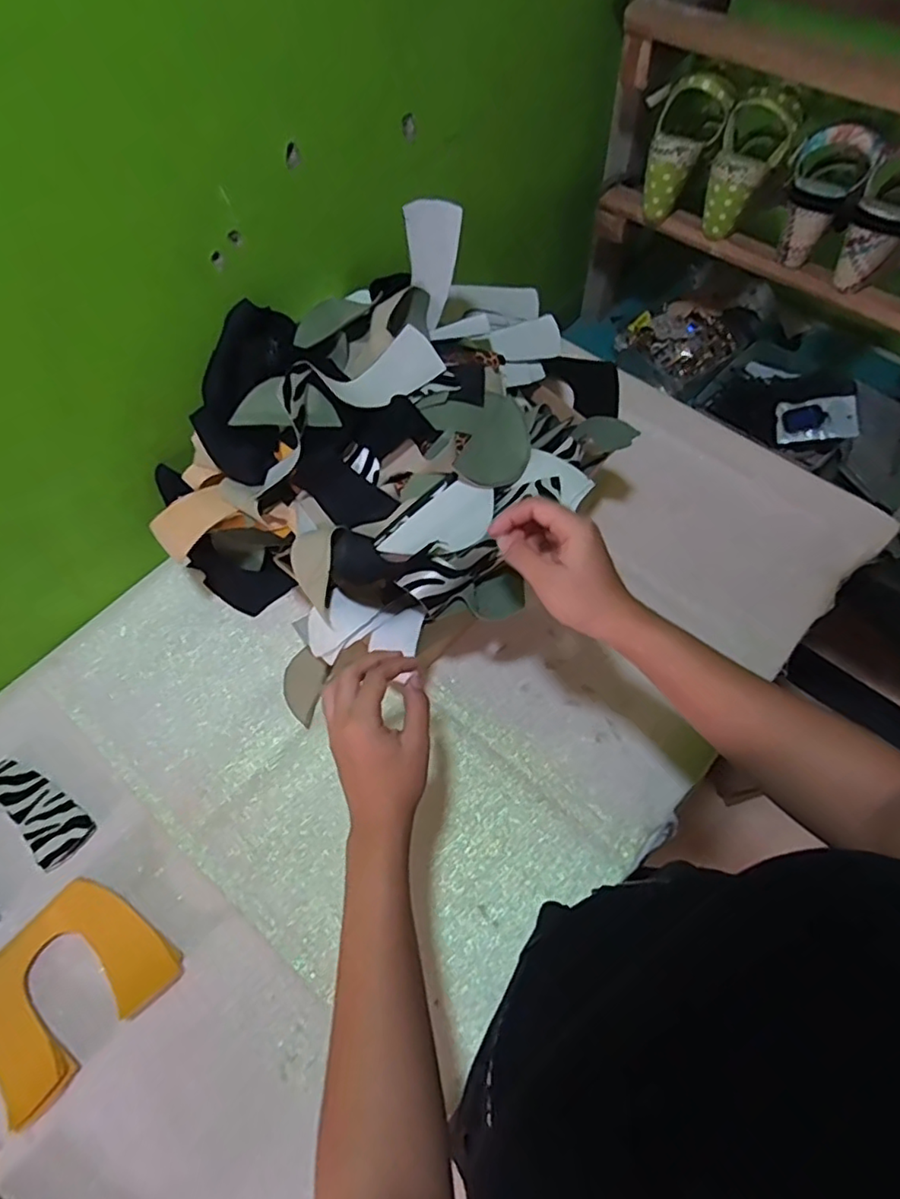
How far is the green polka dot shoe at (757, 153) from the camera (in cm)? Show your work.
Edge pixels: (780, 86), (712, 239)
Actual size parallel to the image plane ≈ 19.9 cm
Apparent size = √((780 − 712)² + (239 − 86)²) = 167 px
Focal length ≈ 610 px
Depth = focal length × actual size ÷ apparent size = 610 × 19.9 ÷ 167 = 72.7 cm
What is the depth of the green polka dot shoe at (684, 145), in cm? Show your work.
Edge pixels: (713, 71), (652, 224)
Actual size parallel to the image plane ≈ 20.3 cm
Apparent size = √((713 − 652)² + (224 − 71)²) = 165 px
Depth = focal length × actual size ÷ apparent size = 610 × 20.3 ÷ 165 = 75.0 cm
